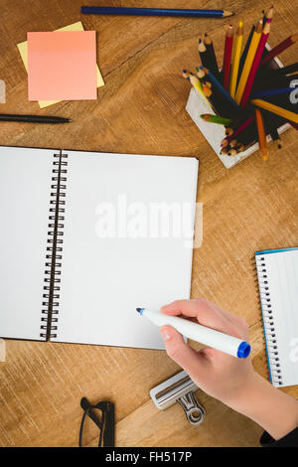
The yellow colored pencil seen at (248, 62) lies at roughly 576 millimeters from the camera.
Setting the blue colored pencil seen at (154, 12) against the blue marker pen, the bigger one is the blue colored pencil.
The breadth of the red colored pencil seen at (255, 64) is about 6 millimeters.
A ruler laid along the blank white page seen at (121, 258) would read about 222 millimeters.
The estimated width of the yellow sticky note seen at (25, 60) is 86 millimeters.
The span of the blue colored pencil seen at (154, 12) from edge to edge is 7 millimeters.
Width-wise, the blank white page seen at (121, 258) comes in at 150 millimeters.
